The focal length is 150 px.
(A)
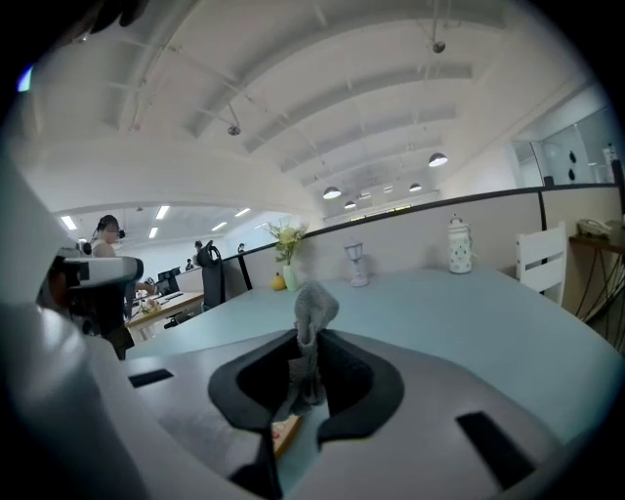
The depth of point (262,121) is 2.3m.
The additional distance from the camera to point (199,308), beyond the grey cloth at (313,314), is 1.0m.
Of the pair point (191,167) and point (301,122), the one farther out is point (301,122).
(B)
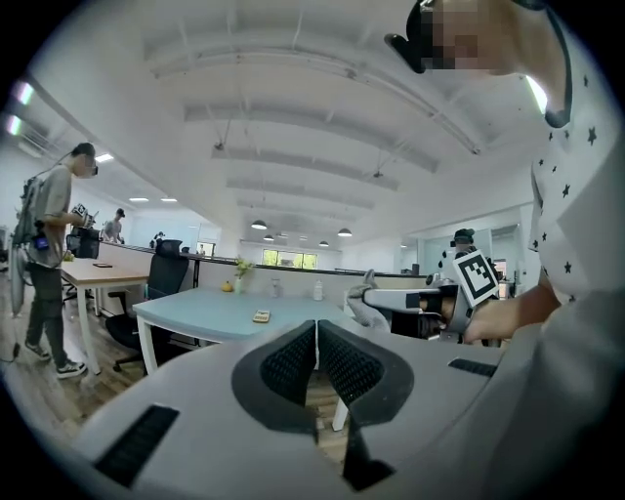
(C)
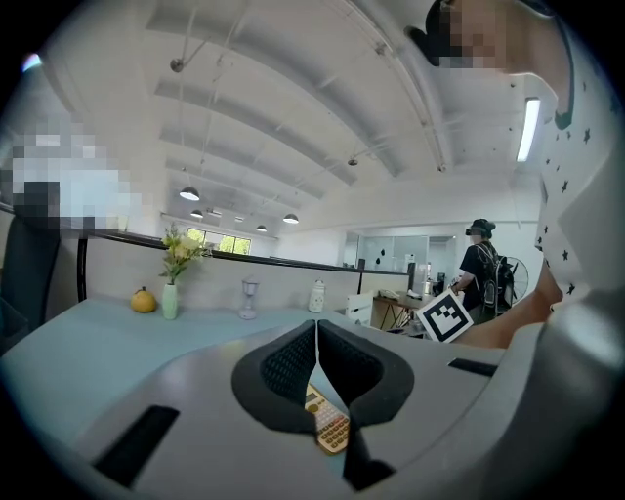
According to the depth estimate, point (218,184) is 4.0m from the camera.
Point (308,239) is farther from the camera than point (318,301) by 4.6m.
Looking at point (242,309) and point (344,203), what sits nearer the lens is point (242,309).
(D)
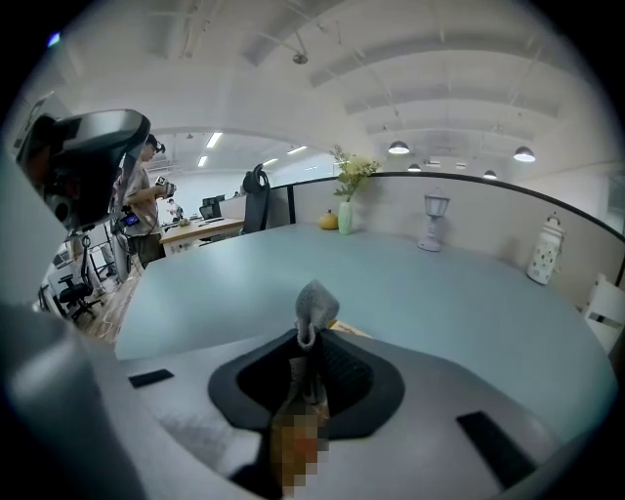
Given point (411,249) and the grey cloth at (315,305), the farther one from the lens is point (411,249).
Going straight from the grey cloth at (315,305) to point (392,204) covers 0.6m.
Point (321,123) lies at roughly 2.6m from the camera.
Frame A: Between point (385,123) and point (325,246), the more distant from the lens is point (385,123).
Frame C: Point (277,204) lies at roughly 5.6m from the camera.
